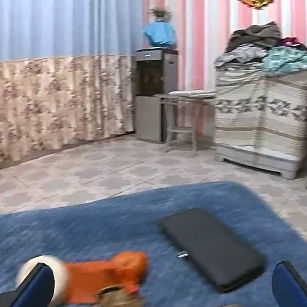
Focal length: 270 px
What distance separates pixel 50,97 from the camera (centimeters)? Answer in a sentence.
From the lens, pixel 50,97 is about 244.9 cm away.

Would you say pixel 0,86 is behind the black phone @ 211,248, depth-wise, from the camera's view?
Yes

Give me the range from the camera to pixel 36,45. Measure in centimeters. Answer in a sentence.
Pixel 36,45 appears at a camera distance of 219.3 cm.

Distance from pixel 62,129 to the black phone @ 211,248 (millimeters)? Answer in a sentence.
The 3D distance between the black phone @ 211,248 and pixel 62,129 comes to 2556 mm.

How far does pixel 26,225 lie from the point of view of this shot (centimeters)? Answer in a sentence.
The camera is separated from pixel 26,225 by 37.1 cm.

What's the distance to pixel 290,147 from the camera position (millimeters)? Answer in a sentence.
The range from the camera to pixel 290,147 is 1854 mm.

